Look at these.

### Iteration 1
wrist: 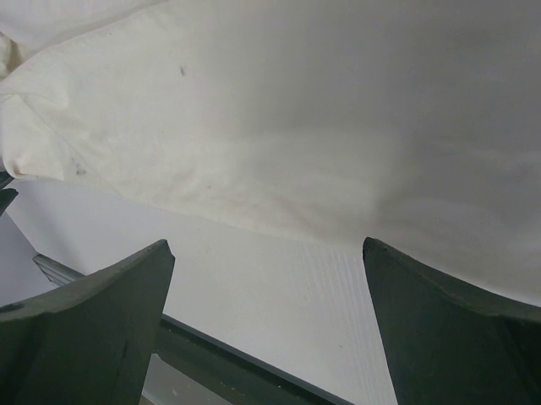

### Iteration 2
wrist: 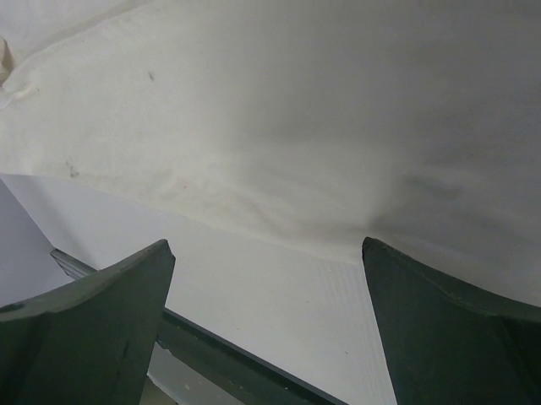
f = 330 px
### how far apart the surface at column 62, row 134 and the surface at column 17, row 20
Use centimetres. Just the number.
10.4

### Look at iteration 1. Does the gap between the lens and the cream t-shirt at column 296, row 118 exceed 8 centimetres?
yes

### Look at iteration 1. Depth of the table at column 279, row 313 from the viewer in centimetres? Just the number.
27.2

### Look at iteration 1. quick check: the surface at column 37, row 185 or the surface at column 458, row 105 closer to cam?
surface at column 458, row 105

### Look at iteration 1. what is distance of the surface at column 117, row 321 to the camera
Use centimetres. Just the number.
9.4

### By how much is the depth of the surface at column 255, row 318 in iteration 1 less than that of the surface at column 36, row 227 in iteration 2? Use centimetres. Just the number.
46.7

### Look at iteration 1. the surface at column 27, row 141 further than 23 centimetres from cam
yes

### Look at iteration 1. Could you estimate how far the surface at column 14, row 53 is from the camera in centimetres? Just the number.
27.0

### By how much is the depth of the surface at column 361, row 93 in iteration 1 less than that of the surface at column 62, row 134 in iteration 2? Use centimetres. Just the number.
18.5

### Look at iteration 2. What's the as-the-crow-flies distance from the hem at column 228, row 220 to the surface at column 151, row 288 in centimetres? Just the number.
10.6

